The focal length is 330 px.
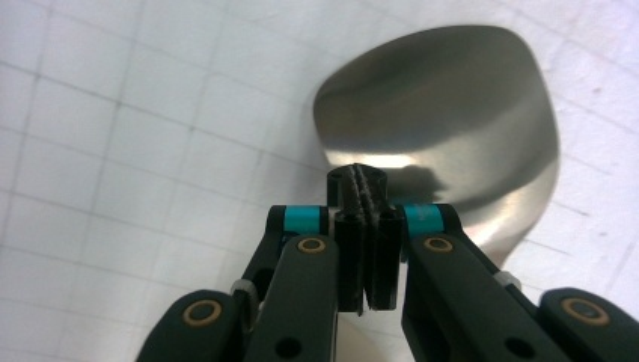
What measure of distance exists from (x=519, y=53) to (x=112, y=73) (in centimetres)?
14.1

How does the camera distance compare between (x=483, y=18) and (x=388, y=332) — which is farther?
(x=388, y=332)

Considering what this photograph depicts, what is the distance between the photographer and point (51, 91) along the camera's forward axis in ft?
0.334

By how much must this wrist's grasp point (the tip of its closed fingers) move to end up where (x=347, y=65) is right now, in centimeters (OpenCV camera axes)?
(0.1, -4.6, 0.1)

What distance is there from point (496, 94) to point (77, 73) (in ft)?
0.443

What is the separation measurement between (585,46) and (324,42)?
0.102 metres

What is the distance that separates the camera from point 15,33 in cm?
9.7

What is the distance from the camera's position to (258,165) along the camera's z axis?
0.117 metres

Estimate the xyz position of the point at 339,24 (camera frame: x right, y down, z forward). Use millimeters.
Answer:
(7, -52, 110)

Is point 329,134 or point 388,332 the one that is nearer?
point 329,134

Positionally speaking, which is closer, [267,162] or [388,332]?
[267,162]

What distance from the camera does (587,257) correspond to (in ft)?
0.491

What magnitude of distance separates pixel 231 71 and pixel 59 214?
7.6 centimetres

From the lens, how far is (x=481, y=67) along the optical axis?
10.4cm

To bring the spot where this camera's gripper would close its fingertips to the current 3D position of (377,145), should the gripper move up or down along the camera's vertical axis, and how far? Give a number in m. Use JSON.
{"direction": "up", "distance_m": 0.018}

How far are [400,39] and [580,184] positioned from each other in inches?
4.07

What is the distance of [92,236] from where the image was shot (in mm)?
114

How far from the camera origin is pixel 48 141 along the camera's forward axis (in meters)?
0.105

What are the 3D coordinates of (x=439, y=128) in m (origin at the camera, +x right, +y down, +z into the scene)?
(0.039, -0.017, 0.108)

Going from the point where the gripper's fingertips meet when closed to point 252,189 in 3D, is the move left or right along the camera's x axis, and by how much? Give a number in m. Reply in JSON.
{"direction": "left", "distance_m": 0.033}

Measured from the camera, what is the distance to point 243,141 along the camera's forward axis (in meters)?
0.114

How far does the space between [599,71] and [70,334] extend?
8.93 inches

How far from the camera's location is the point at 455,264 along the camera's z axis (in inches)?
2.44

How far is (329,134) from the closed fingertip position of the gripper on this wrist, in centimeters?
2.3

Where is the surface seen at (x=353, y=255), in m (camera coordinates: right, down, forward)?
(0.007, 0.017, 0.073)
